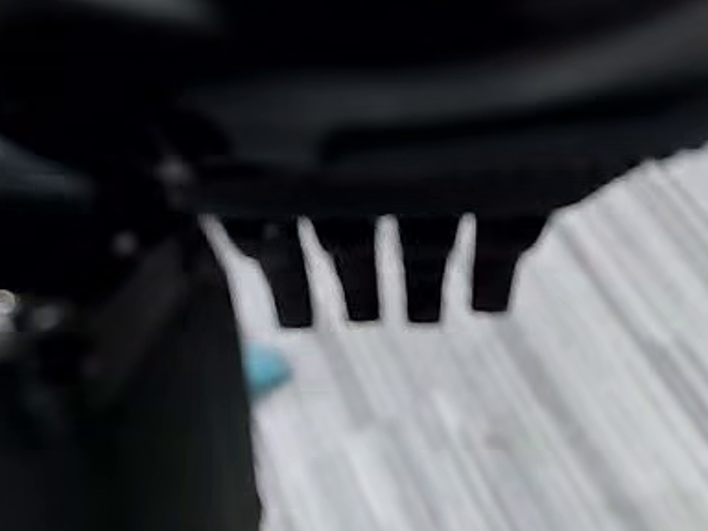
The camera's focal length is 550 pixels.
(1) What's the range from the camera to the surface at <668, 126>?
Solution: Around 0.061 m.
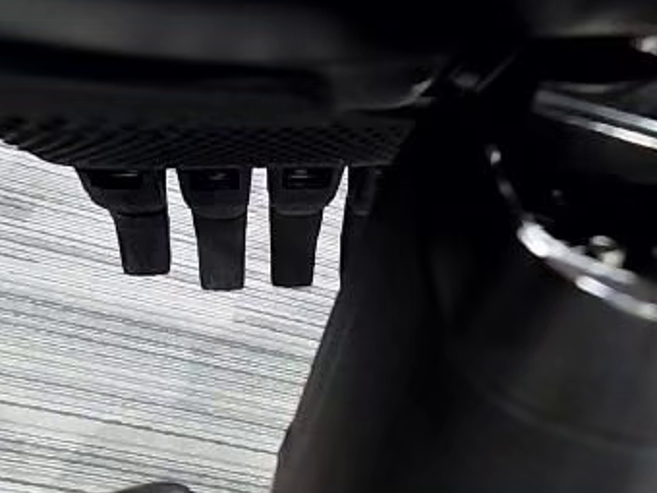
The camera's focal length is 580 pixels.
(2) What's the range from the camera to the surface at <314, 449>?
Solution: Around 0.095 m.
